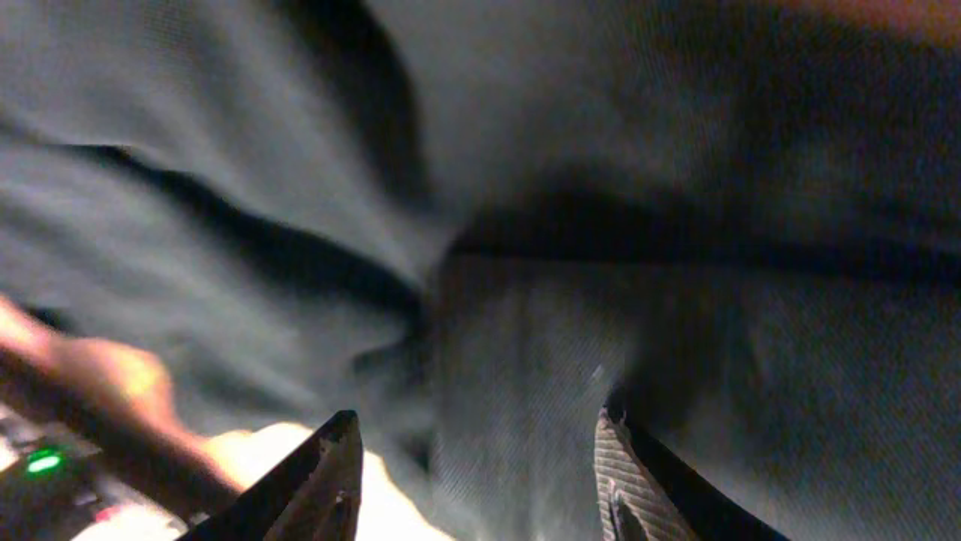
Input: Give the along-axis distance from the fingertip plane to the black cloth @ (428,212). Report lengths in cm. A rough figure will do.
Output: Approximately 4 cm.
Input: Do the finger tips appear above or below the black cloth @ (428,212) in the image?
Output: In the image, the finger tips are below the black cloth @ (428,212).
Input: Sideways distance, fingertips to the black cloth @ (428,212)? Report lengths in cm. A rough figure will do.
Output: My estimate is 1 cm to the left.
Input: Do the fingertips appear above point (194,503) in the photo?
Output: Yes.
